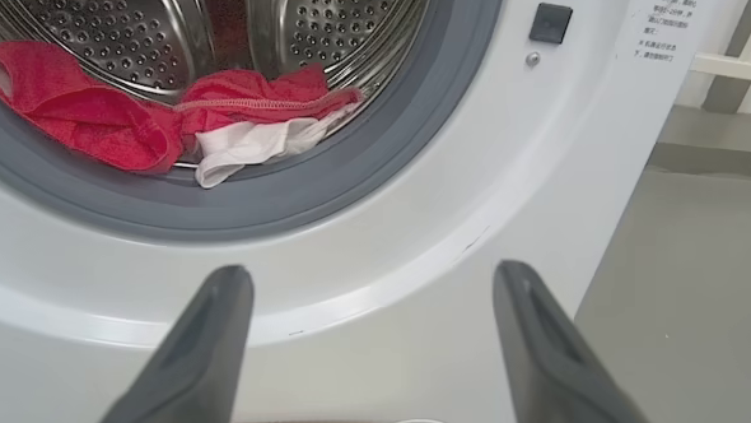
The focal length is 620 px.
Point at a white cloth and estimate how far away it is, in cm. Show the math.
Position in the image: (243, 145)
Edges: (198, 161), (346, 122)
Span in pixels = √((346 - 198)² + (161 - 122)²) = 153 px
Real span ≈ 10.6 cm
Depth = focal length × real span / span in pixels = 620 × 10.6 / 153 = 43.0 cm
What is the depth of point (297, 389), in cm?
51.4
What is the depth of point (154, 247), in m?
0.440
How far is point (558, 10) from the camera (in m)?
0.381
